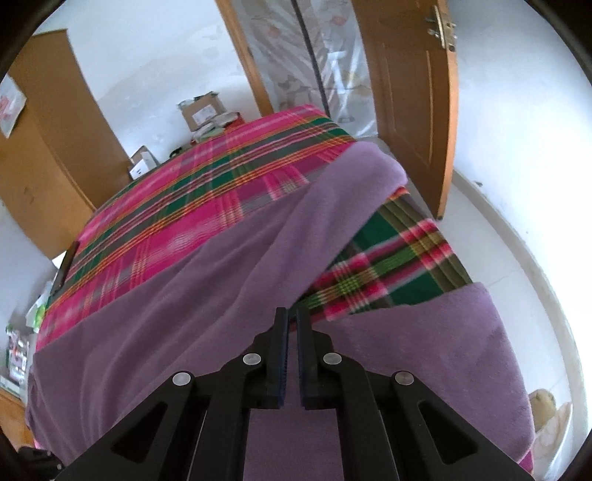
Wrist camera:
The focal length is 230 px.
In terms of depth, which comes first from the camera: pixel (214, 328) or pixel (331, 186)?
pixel (214, 328)
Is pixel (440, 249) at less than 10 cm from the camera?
no
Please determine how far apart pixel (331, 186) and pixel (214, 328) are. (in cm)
approximately 15.4 cm
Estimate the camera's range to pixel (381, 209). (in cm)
approximately 19.3 cm
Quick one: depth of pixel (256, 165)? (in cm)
approximately 30.6 cm
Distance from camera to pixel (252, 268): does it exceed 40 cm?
no
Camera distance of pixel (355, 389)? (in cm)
approximately 5.9 cm
